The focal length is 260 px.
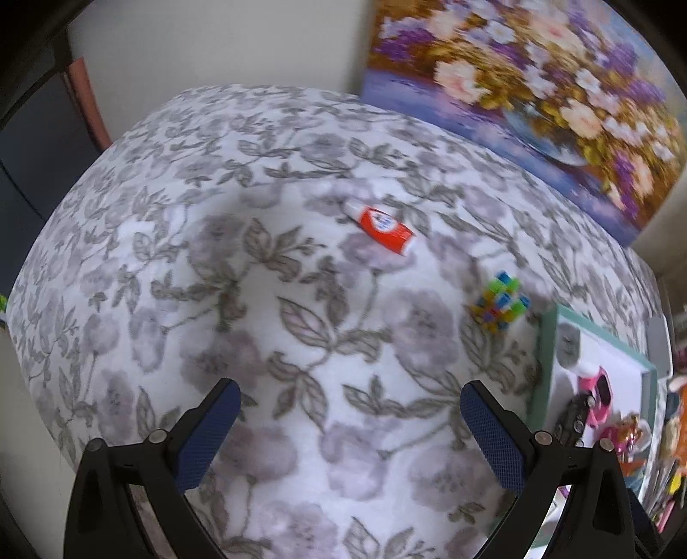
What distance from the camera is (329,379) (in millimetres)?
189

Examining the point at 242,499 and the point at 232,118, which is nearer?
the point at 242,499

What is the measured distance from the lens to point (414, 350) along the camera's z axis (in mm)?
202

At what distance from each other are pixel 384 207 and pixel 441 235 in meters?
0.06

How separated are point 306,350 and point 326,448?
7.6 centimetres

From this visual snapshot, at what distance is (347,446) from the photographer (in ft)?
0.56

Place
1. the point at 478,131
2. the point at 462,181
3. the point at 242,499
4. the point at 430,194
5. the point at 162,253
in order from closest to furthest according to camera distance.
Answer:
the point at 242,499 → the point at 162,253 → the point at 430,194 → the point at 462,181 → the point at 478,131

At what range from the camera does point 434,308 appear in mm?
217

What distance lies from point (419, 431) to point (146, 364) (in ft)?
0.77

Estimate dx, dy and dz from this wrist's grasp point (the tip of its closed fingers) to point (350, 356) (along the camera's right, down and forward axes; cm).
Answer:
(0.2, 0.6, 6.7)

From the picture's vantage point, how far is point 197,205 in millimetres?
237

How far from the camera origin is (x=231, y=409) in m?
0.10

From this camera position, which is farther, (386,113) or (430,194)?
(386,113)

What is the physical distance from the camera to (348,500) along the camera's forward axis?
0.15m

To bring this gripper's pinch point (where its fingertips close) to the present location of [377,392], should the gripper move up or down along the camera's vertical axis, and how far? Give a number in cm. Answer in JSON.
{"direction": "down", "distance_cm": 3.2}

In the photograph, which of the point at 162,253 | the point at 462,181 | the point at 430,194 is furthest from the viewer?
the point at 462,181

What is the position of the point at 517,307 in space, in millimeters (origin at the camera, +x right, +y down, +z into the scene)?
(135, 4, 180)

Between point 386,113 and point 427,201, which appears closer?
point 427,201

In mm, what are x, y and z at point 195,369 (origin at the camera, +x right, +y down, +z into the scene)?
(-123, 54, 183)

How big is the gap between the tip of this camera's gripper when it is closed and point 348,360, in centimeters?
6.6

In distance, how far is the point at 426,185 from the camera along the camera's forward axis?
10.13 inches

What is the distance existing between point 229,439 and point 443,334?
0.19 meters

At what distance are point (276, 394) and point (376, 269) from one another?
0.13 m

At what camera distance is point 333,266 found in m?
0.23

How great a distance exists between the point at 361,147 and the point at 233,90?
0.36m

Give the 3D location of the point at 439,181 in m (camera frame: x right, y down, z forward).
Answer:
(0.110, -0.146, 0.279)

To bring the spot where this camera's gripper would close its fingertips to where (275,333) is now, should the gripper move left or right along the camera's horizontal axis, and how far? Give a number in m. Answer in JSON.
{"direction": "left", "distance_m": 0.056}
